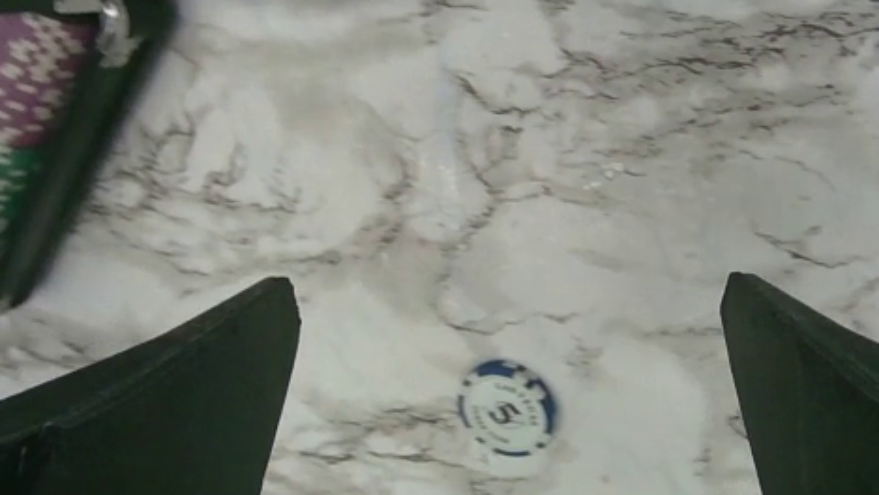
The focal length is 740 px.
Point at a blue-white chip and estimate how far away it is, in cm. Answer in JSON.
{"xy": [506, 404], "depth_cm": 28.7}
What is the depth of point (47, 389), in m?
0.09
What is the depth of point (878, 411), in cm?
8.2
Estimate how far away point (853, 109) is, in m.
0.21
